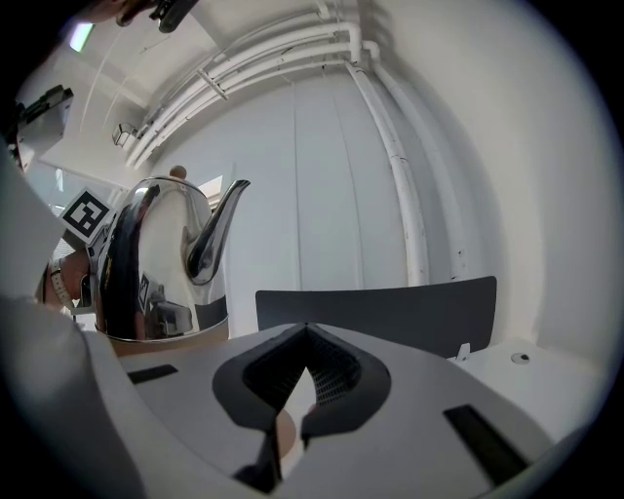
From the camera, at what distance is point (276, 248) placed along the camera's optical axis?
0.755 meters

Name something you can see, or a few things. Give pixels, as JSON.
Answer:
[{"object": "kettle", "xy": [157, 264]}]

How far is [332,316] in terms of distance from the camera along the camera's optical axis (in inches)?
15.89

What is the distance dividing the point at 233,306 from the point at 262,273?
0.292m

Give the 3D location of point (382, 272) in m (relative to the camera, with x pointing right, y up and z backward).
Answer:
(0.321, -0.095, -0.623)

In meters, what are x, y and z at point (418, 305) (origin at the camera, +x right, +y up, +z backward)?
(0.289, -0.146, -0.334)

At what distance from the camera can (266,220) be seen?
0.785 meters

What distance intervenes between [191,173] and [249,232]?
98.0 centimetres

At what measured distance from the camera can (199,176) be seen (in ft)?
3.278

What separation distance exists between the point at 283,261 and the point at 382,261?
1.565ft

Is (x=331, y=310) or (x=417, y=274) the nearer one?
(x=331, y=310)

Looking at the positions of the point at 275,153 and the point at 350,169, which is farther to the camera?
the point at 275,153

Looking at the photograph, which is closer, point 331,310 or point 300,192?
point 331,310

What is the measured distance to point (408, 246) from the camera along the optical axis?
0.551 meters

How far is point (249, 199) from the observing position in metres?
0.830

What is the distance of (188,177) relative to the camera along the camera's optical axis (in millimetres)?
1048

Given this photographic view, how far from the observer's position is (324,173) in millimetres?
731

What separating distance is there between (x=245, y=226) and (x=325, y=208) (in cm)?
47.2
